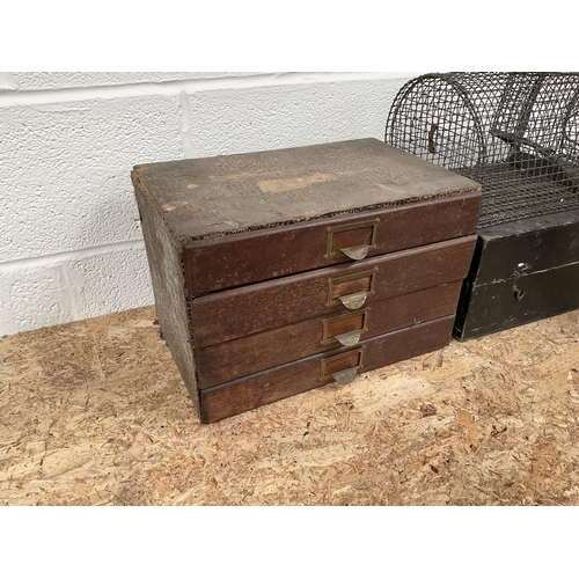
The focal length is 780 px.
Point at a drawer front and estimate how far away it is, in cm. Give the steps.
Location: (324, 242)
Endpoints: (185, 270), (477, 212)
Span in pixels = √((477 - 185)² + (270 - 212)²) = 298 px
True span ≈ 37.8 cm
Distance from the camera = focal length × true span / span in pixels = 780 × 37.8 / 298 = 98.9 cm
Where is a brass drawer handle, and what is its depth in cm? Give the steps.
Location: (352, 240)
Endpoints: (325, 249), (376, 231)
Span in pixels = √((376 - 325)² + (249 - 231)²) = 54 px
True span ≈ 7.0 cm
Distance from the camera = focal length × true span / span in pixels = 780 × 7.0 / 54 = 101.1 cm
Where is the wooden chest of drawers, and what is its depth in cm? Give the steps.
Location: (302, 264)
Endpoints: (156, 292), (473, 229)
Span in pixels = √((473 - 156)² + (292 - 229)²) = 323 px
True span ≈ 43.1 cm
Distance from the camera = focal length × true span / span in pixels = 780 × 43.1 / 323 = 104.1 cm
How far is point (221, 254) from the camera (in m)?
0.938
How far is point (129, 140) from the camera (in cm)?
118.5
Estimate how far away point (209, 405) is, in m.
1.051
